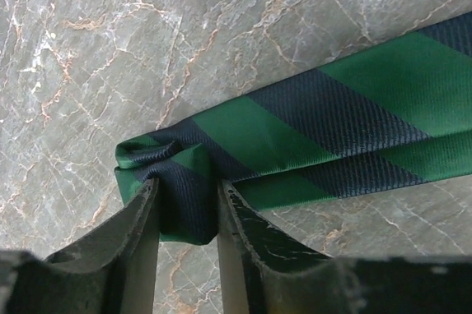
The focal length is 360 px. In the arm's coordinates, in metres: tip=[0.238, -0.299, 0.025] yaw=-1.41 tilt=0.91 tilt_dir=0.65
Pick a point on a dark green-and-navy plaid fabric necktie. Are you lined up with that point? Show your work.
Dark green-and-navy plaid fabric necktie: at (412, 114)
Where the gripper would land if lowered straight down: (188, 188)
Error right in the picture ≈ 0.078 m
Error up in the picture ≈ 0.033 m
Picture right, in the arm's axes = (cos(yaw), sin(yaw)) = (cos(-1.41), sin(-1.41)) = (0.160, -0.987)
Picture up, in the arm's axes = (-sin(yaw), cos(yaw)) = (0.987, 0.160)
Move = error right × picture right + error up × picture up = 0.078 × (0.160, -0.987) + 0.033 × (0.987, 0.160) = (0.045, -0.072) m
Goal = tip + move = (0.238, -0.299) + (0.045, -0.072) = (0.283, -0.371) m
Distance to move = √(0.045² + (-0.072)²) = 0.085 m
Lined up (within 0.02 m)? 0.085 ≥ 0.02, so no
